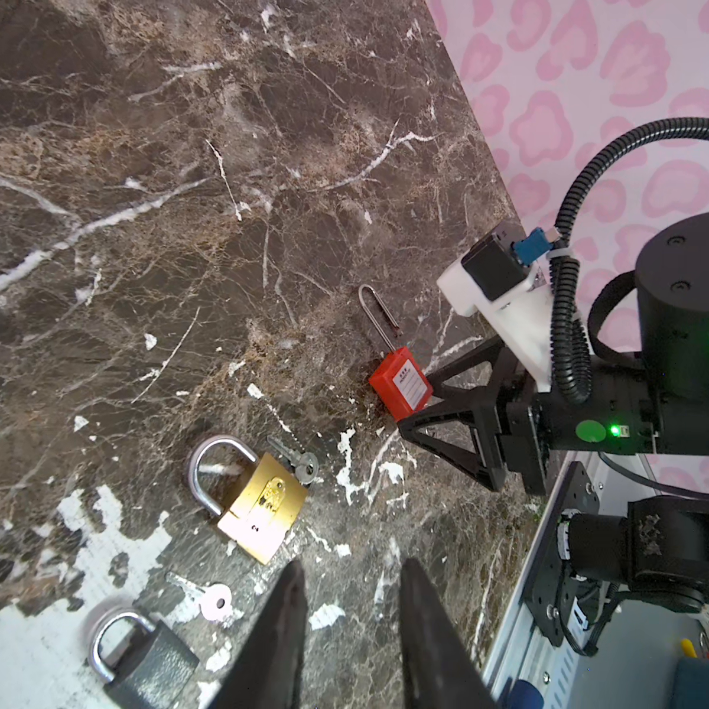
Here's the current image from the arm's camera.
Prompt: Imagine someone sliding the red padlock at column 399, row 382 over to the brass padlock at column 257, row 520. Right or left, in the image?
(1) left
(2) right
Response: (1) left

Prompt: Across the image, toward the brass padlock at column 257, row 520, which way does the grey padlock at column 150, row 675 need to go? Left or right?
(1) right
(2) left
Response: (1) right

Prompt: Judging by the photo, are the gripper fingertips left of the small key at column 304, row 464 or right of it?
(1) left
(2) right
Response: (2) right

